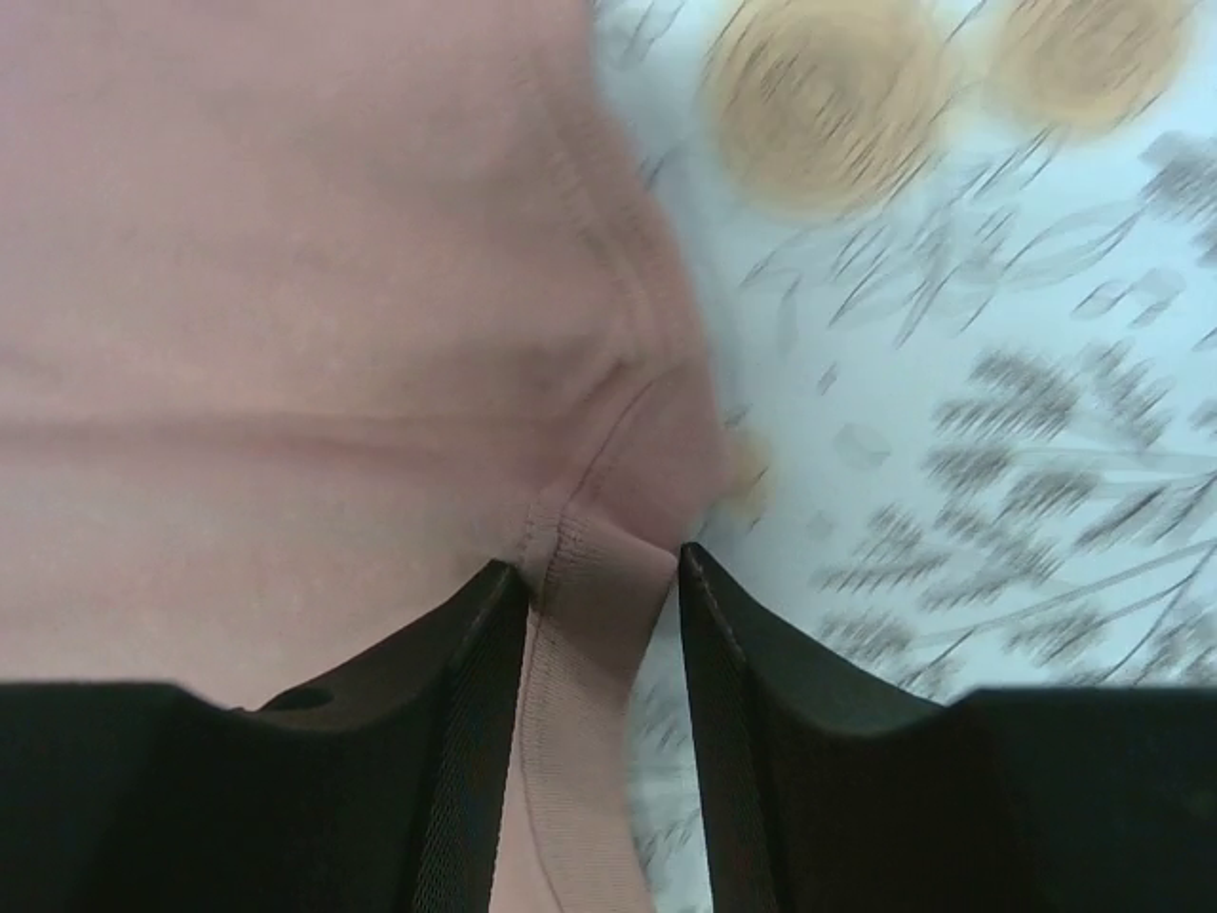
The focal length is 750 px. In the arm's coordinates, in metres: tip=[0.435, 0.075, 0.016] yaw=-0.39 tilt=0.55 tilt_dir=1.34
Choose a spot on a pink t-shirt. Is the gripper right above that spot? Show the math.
Pink t-shirt: at (352, 337)
Spot straight below the gripper: (604, 553)
Offset right in the picture ≈ -0.050 m
Offset up in the picture ≈ 0.043 m
Picture right, in the arm's axes = (cos(yaw), sin(yaw)) = (cos(-0.39), sin(-0.39)) = (0.925, -0.380)
Picture up, in the arm's axes = (-sin(yaw), cos(yaw)) = (0.380, 0.925)
Move = offset right × picture right + offset up × picture up = -0.050 × (0.925, -0.380) + 0.043 × (0.380, 0.925) = (-0.030, 0.059) m
New position = tip + move = (0.435, 0.075) + (-0.030, 0.059) = (0.405, 0.134) m
Length of the move = √((-0.030)² + 0.059²) = 0.066 m
Lined up (within 0.02 m)? 0.066 ≥ 0.02, so no
